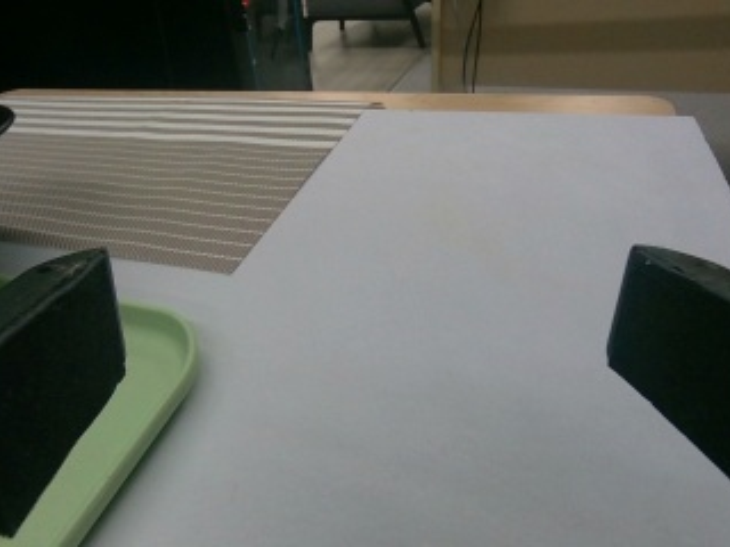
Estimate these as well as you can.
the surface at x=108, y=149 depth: 16 in
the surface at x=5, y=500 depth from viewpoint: 2 in
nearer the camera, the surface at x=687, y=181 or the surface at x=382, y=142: the surface at x=687, y=181
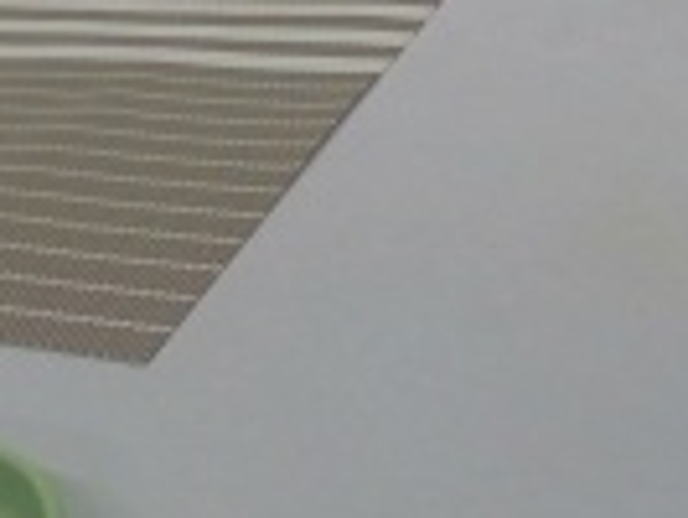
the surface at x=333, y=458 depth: 9 in
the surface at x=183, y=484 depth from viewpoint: 9 in
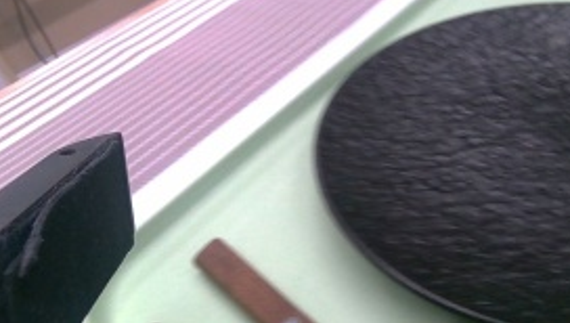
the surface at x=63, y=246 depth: 3 in
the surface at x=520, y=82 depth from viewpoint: 9 in
